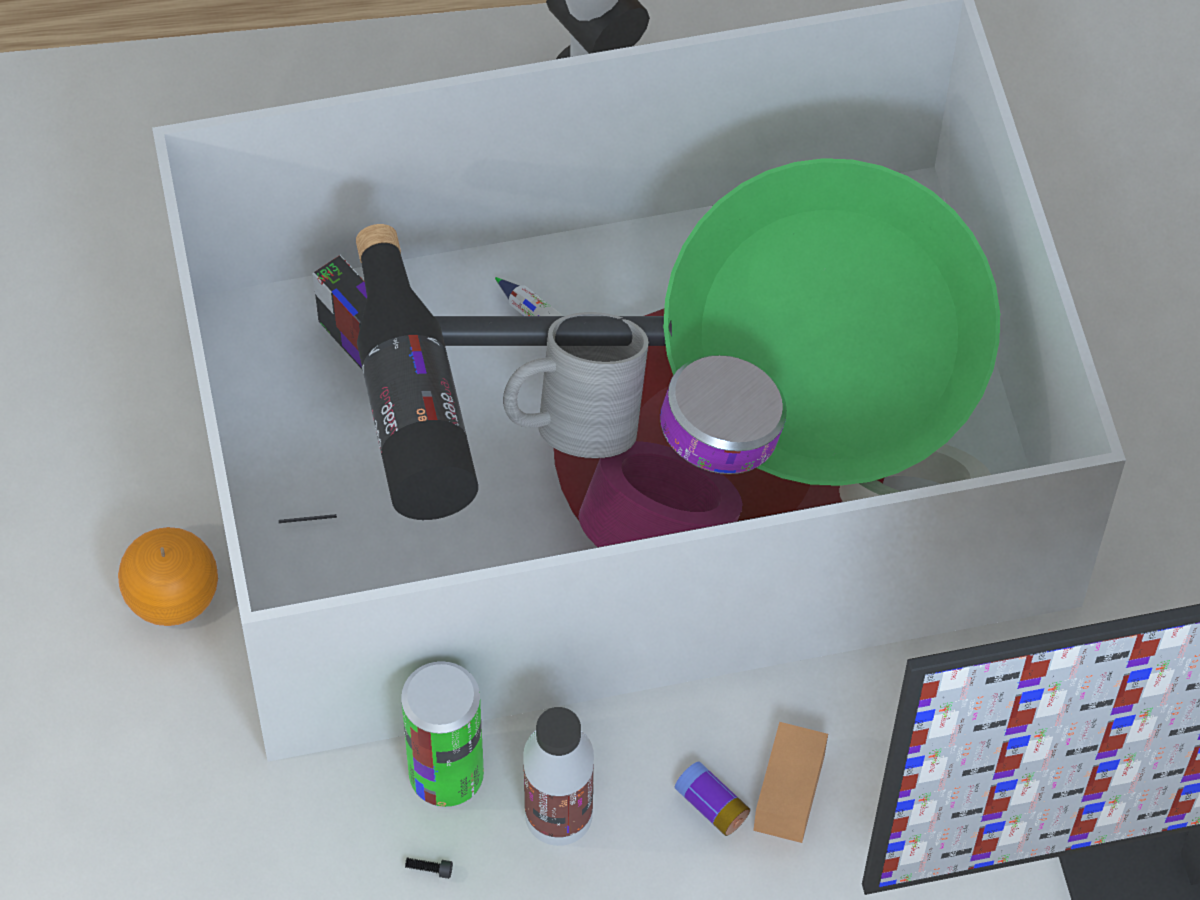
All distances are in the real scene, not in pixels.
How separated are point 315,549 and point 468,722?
0.262 meters

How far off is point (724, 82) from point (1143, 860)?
0.639m

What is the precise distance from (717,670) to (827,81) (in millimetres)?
449

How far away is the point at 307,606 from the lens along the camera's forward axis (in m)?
2.215

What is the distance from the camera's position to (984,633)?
2455 mm

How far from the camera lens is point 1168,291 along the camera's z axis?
8.528 ft

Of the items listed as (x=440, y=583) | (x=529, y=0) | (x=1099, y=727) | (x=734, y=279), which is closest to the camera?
(x=1099, y=727)

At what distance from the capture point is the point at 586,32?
255.7 cm

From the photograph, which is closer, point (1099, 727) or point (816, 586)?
point (1099, 727)

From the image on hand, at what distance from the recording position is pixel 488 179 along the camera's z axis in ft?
8.309

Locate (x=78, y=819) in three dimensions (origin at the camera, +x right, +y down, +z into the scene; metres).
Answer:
(-0.366, 0.259, 2.378)

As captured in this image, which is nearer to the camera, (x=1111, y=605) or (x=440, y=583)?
(x=440, y=583)

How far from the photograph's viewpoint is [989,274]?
2418 millimetres

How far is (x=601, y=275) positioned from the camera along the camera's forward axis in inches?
102.29

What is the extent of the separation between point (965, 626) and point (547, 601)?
350 millimetres

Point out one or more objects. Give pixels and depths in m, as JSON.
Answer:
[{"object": "can", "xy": [443, 733], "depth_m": 2.272}, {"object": "battery", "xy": [712, 798], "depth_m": 2.363}]

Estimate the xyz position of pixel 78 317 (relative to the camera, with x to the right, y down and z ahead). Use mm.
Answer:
(-397, -101, 2579)

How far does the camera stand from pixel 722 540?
88.62 inches
